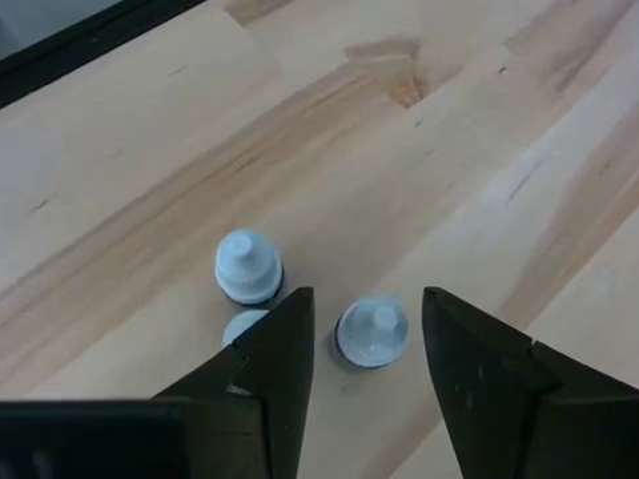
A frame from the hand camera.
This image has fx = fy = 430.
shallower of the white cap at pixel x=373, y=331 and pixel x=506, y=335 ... pixel x=506, y=335
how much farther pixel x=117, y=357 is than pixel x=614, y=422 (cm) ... 9.2
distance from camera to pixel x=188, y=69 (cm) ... 17.7
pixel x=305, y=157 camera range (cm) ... 16.5
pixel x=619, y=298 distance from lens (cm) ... 15.2
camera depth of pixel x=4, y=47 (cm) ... 17.6
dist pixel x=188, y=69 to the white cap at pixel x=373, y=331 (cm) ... 13.3
